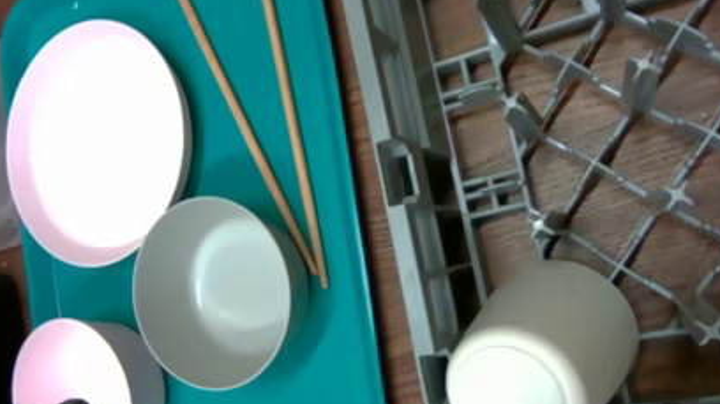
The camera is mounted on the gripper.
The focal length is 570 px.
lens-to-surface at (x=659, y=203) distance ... 29 cm
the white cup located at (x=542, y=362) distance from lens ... 21 cm
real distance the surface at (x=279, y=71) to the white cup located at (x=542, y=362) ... 26 cm
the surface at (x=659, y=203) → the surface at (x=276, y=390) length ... 26 cm
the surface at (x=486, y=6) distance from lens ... 26 cm
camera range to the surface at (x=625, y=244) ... 30 cm
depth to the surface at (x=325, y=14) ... 37 cm
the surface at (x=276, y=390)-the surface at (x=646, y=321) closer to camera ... The surface at (x=646, y=321)
